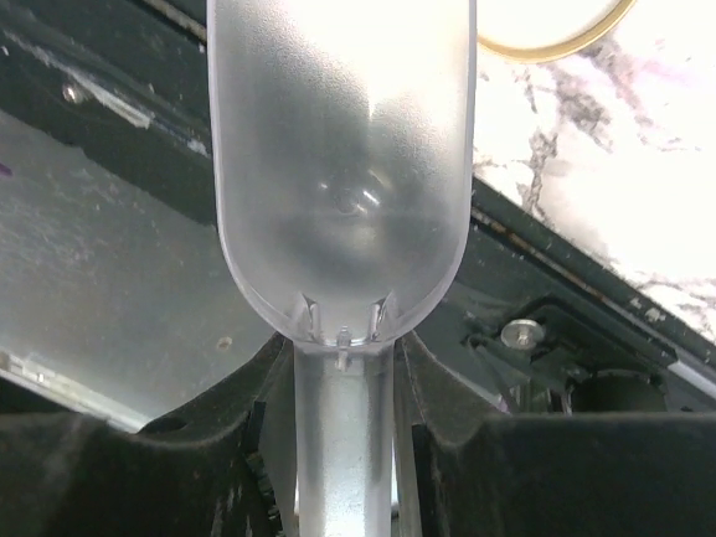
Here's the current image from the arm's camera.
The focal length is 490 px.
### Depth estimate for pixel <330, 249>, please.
Roughly 10.8 centimetres

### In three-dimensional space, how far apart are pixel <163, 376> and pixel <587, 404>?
Roughly 42.7 centimetres

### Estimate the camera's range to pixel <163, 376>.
Roughly 53.8 centimetres

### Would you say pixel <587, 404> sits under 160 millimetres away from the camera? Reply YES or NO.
NO

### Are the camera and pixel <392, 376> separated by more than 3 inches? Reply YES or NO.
YES

